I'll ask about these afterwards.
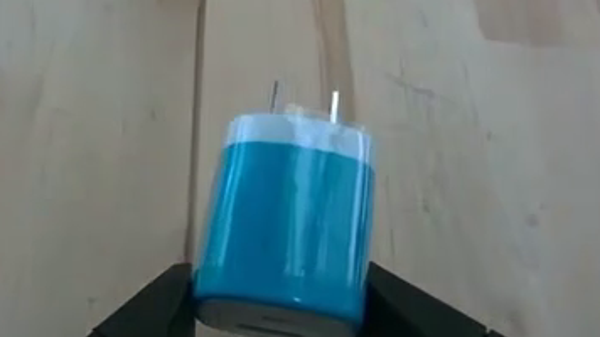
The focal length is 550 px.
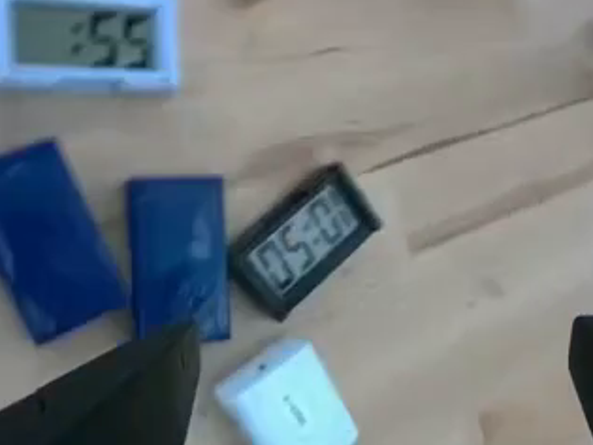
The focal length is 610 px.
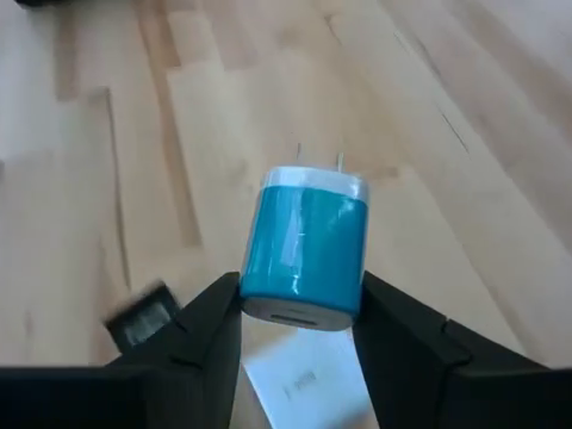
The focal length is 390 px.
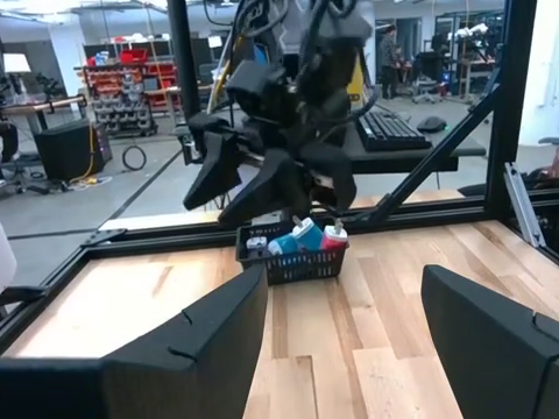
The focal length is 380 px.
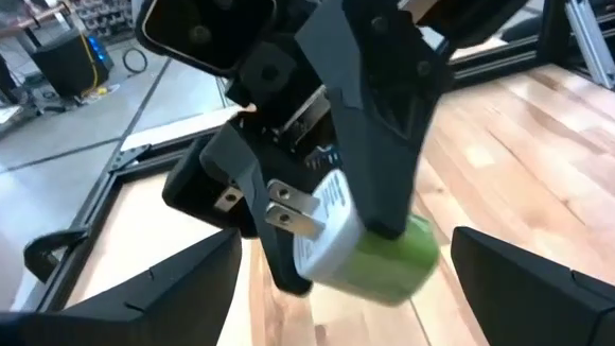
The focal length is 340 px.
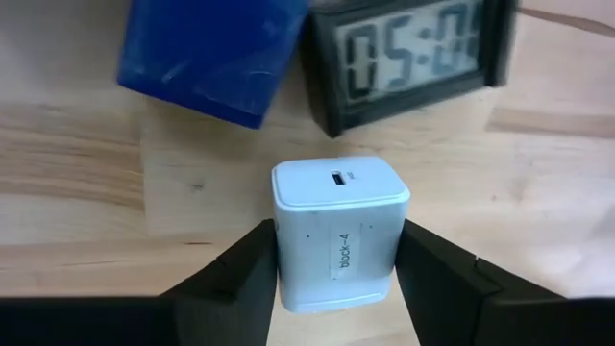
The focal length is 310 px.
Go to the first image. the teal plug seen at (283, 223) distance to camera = 8.8 cm
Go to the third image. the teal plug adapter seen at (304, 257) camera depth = 8.7 cm
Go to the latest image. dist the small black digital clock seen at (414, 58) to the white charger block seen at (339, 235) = 5.3 cm
